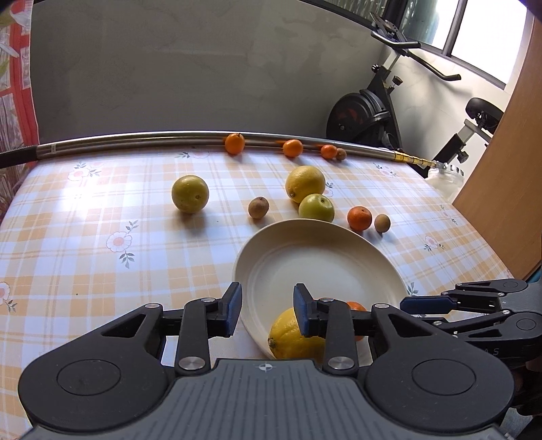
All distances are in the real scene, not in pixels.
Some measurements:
**Question:** Can you measure point [431, 107] to point [208, 172]?
**Answer:** roughly 1295mm

**Question:** Do you think point [84, 190] or point [208, 172] is closer to the camera?
**Answer:** point [84, 190]

**Question:** Point [286, 71] is it farther from camera than point [431, 107]? Write 1 for yes and 0 for no.
**Answer:** 1

**Question:** Range to point [60, 184]?
**Answer:** roughly 307mm

